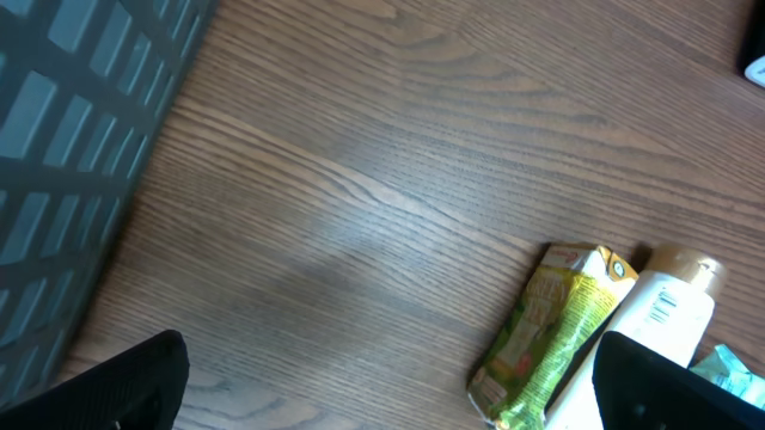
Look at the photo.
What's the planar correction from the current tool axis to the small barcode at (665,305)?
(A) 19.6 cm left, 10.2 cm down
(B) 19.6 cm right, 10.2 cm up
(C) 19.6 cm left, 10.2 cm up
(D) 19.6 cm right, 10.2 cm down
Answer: (D)
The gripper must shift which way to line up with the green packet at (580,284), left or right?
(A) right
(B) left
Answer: (A)
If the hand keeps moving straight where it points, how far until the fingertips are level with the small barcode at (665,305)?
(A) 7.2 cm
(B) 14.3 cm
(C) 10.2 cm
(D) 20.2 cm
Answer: (B)
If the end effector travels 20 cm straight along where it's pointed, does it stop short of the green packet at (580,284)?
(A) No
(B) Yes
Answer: (A)
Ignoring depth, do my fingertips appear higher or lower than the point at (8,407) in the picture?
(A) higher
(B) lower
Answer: (A)
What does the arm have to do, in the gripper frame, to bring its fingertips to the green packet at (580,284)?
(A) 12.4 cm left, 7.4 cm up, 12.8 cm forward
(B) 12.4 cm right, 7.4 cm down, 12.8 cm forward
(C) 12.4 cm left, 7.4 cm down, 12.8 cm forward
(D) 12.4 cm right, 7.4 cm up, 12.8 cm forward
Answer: (B)
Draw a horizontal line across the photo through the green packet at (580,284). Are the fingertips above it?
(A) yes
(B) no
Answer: (B)
